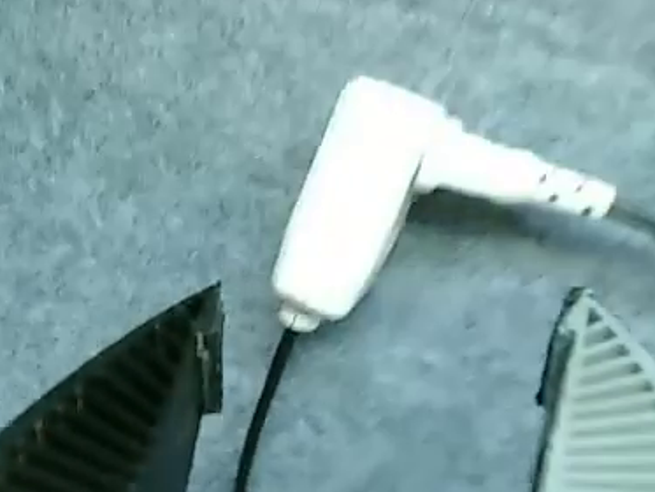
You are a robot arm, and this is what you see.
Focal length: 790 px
camera range to the white corded connector at pixel (350, 202) (cm) ... 16.4
camera range to the spot at pixel (480, 213) (cm) ... 18.8
camera range to the spot at pixel (543, 308) (cm) ... 18.9
camera range to the spot at pixel (67, 195) (cm) ... 21.2
camera range to the spot at pixel (525, 343) (cm) ... 19.1
camera range to the spot at pixel (230, 130) (cm) ... 19.8
dist the spot at pixel (146, 148) to the white corded connector at pixel (350, 202) (cm) ... 6.8
